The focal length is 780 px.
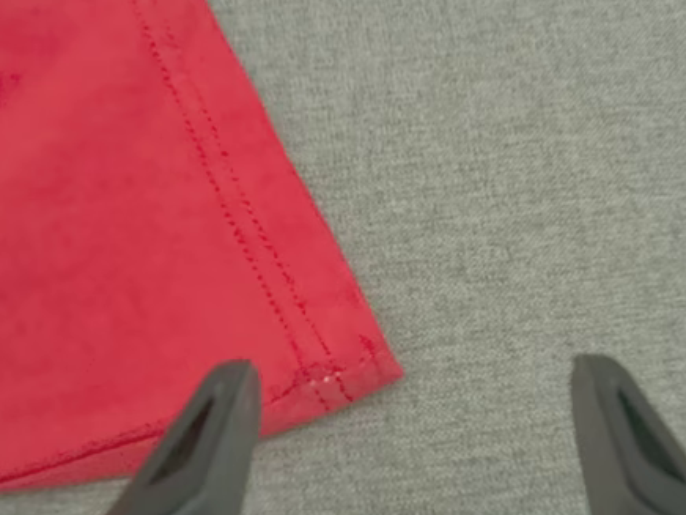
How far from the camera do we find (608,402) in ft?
0.316

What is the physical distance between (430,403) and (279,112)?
7.8 cm

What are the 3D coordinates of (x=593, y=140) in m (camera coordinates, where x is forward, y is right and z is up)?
(0.181, 0.059, 0.027)

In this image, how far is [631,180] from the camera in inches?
6.94

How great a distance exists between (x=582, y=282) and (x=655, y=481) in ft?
0.284

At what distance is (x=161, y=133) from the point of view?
18.1 cm

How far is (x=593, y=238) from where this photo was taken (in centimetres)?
17.0

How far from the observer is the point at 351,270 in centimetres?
16.5

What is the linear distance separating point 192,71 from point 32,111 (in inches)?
1.47

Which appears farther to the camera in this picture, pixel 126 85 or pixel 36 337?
pixel 126 85

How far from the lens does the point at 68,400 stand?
0.506 ft

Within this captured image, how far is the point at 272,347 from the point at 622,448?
8.3 cm

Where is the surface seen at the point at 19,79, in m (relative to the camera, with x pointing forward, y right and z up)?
(0.189, -0.075, 0.041)

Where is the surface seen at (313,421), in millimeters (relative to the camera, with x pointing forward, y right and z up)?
(156, -5, -33)

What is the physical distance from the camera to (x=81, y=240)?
0.170 meters

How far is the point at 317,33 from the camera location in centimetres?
19.9

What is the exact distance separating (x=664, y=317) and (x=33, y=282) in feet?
0.433

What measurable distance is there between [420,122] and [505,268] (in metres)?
0.042

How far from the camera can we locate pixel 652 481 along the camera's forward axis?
0.083 meters
